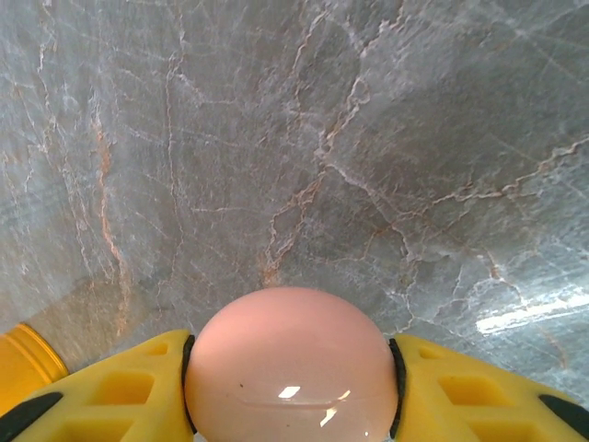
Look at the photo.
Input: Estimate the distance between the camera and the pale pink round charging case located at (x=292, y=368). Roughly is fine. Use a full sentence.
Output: From the viewpoint of this photo, the pale pink round charging case located at (x=292, y=368) is 7 cm away.
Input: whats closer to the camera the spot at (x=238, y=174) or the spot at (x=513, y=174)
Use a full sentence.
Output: Looking at the spot at (x=238, y=174) and the spot at (x=513, y=174), what sits nearer the lens is the spot at (x=513, y=174).
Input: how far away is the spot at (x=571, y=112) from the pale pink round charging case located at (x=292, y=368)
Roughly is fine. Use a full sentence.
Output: The distance of the pale pink round charging case located at (x=292, y=368) from the spot at (x=571, y=112) is about 8 cm.
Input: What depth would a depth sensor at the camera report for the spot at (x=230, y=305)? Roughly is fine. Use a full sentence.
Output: The spot at (x=230, y=305) has a depth from the camera of 9 cm.
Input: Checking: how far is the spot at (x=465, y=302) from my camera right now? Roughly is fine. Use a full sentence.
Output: The distance between the camera and the spot at (x=465, y=302) comes out to 11 cm.
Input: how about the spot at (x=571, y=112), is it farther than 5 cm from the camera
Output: yes
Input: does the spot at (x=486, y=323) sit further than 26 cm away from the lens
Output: no
